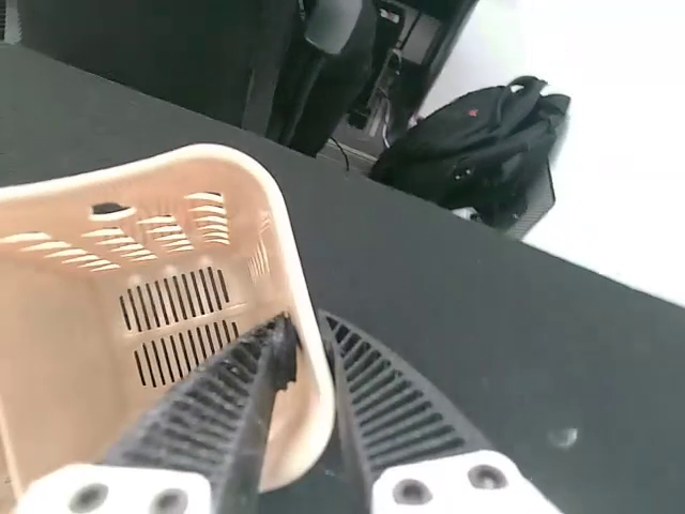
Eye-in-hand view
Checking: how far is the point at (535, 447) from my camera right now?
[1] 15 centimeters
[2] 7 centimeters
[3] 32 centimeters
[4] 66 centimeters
[3]
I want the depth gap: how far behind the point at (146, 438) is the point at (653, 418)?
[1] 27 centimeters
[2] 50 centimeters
[1]
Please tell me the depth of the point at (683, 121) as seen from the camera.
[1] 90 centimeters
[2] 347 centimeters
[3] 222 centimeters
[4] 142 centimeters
[1]
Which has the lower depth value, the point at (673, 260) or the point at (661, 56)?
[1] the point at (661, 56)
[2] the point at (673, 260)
[2]
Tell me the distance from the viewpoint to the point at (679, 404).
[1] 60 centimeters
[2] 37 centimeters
[2]
